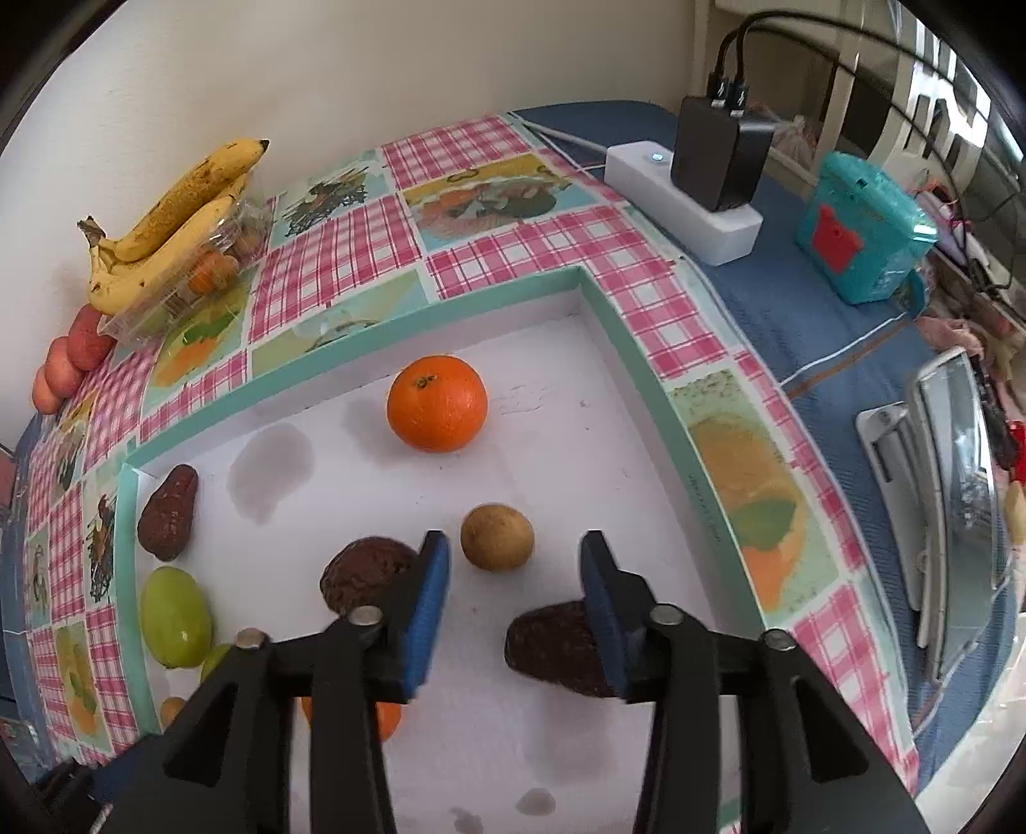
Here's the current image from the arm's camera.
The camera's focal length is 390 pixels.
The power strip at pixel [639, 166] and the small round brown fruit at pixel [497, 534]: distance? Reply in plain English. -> The real-world distance between the power strip at pixel [639, 166] and the small round brown fruit at pixel [497, 534] is approximately 23.9 cm.
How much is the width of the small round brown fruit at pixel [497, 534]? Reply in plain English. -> The breadth of the small round brown fruit at pixel [497, 534] is about 2.4 cm.
